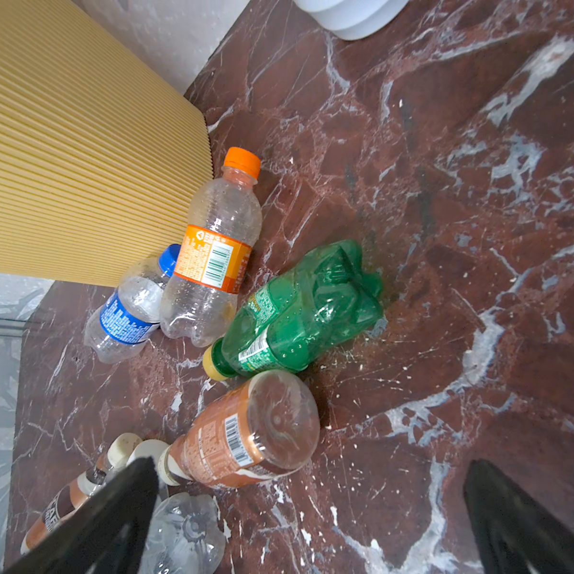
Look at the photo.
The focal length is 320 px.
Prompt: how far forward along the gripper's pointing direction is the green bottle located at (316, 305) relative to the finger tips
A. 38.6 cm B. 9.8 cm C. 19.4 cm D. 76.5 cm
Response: B

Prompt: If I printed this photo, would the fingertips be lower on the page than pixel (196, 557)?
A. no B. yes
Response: A

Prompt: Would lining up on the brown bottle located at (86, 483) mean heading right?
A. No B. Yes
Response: A

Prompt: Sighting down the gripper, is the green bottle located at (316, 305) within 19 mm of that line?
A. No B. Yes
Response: B

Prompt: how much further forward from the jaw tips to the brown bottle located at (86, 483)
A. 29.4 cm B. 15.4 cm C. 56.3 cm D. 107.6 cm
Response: B

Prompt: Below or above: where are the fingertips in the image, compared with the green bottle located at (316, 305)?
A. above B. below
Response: B

